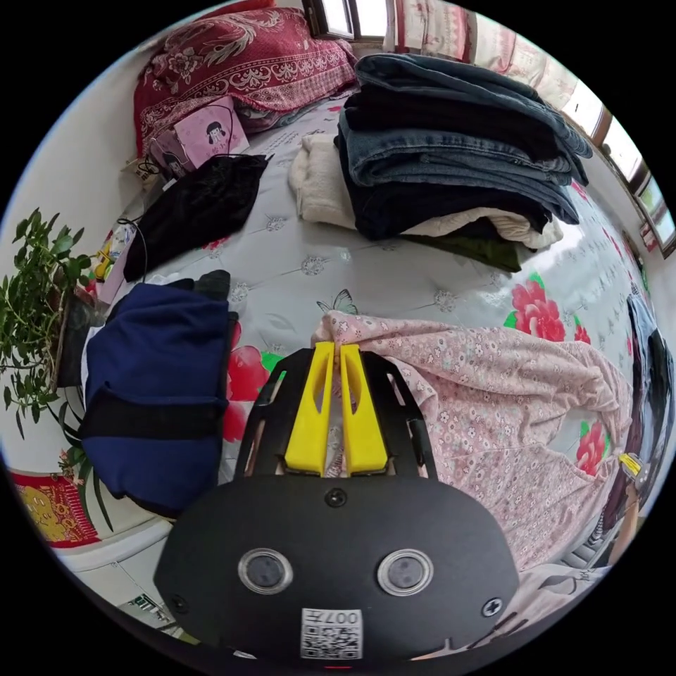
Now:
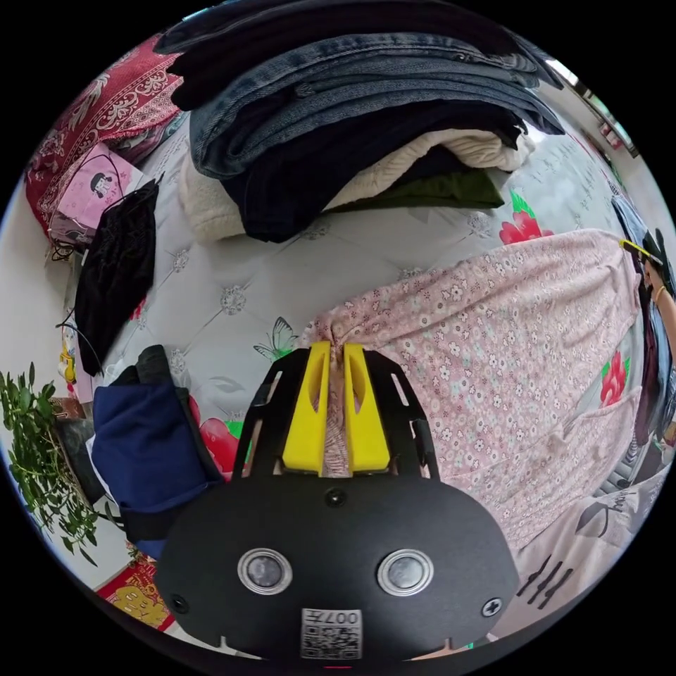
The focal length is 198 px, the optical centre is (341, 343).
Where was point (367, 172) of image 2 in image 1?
[437, 219]
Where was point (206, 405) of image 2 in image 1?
[251, 332]
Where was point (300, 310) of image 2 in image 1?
[362, 290]
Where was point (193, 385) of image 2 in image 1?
[246, 315]
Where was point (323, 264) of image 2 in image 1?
[387, 268]
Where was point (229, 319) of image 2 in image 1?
[304, 277]
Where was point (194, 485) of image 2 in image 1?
[203, 393]
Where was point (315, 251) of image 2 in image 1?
[385, 258]
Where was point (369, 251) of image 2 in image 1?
[420, 271]
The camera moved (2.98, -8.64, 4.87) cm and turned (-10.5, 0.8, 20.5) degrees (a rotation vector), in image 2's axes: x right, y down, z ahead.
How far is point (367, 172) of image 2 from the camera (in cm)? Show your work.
Same point in image 1: (437, 219)
Lens distortion: too large to triangulate
Depth ≈ 13.0 cm
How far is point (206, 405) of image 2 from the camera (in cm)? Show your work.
Same point in image 1: (251, 332)
Lens distortion: too large to triangulate
Depth ≈ 19.6 cm
